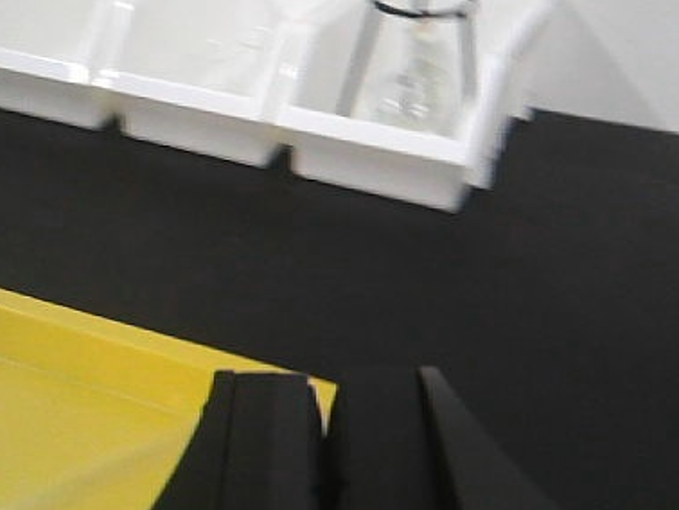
the point at column 26, row 76 or the point at column 92, row 255 in front: The point at column 92, row 255
farther object (the point at column 297, row 313 | the point at column 123, row 78): The point at column 123, row 78
Euclidean distance the point at column 142, row 131 to the point at column 92, row 255: 0.17 m
the point at column 527, row 15 camera depth: 0.68 m
farther target (the point at column 144, row 394, the point at column 142, row 131): The point at column 142, row 131
straight-line distance the point at column 144, row 394 to the point at column 26, row 76: 0.37 m
